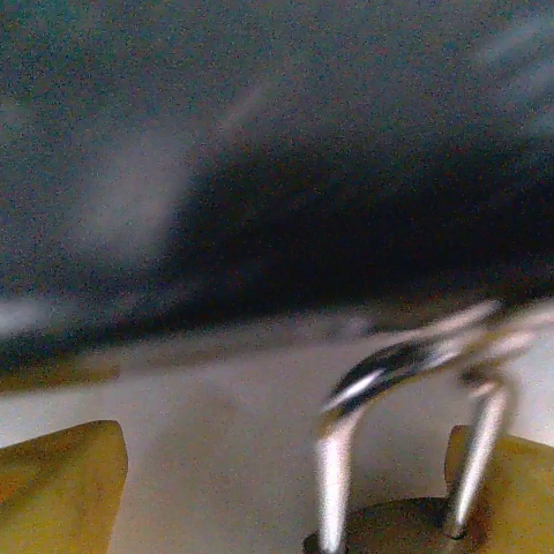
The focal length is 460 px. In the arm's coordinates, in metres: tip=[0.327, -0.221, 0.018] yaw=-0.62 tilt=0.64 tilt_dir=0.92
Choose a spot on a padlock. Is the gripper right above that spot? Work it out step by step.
Padlock: at (389, 533)
Where the gripper would land: (285, 441)
Error right in the image ≈ 0.017 m
Error up in the image ≈ -0.012 m
Image right, in the arm's axes = (cos(yaw), sin(yaw)) = (cos(-0.62), sin(-0.62)) = (0.814, -0.581)
Image up, in the arm's axes = (-sin(yaw), cos(yaw)) = (0.581, 0.814)
Move = error right × image right + error up × image up = 0.017 × (0.814, -0.581) + (-0.012) × (0.581, 0.814) = (0.007, -0.020) m
Target = tip + move = (0.327, -0.221) + (0.007, -0.020) = (0.334, -0.241) m
Distance to move = √(0.007² + (-0.020)²) = 0.021 m
Lined up (within 0.02 m)? 0.021 ≥ 0.02, so no
